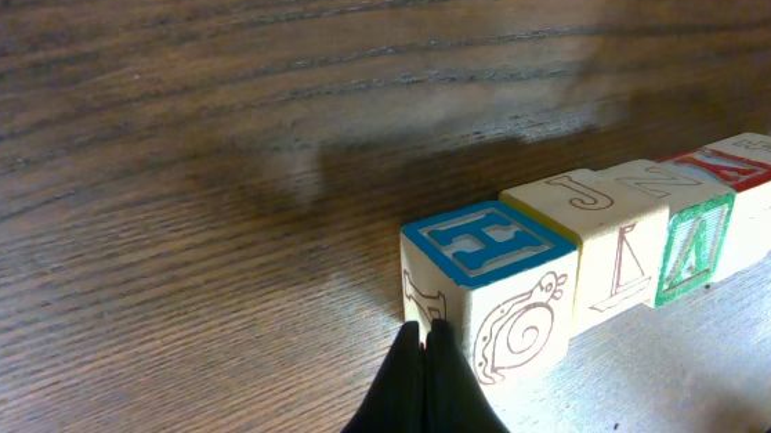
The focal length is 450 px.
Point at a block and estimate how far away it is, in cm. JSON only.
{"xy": [608, 217], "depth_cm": 10.5}
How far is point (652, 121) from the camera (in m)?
0.14
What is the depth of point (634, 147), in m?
0.14
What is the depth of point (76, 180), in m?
0.07
